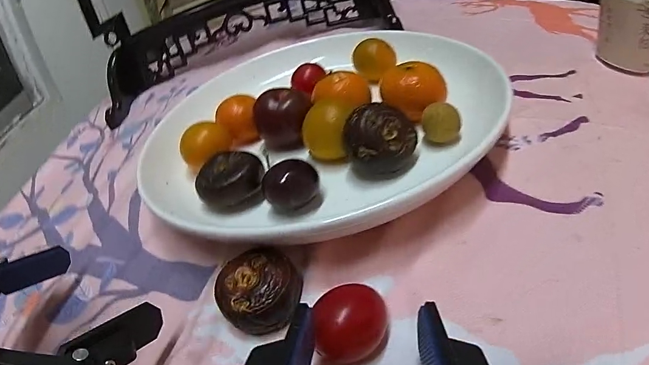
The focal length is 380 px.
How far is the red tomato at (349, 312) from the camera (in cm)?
14.5
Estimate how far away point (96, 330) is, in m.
0.114
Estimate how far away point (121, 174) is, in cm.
29.2
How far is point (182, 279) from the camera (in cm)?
19.0
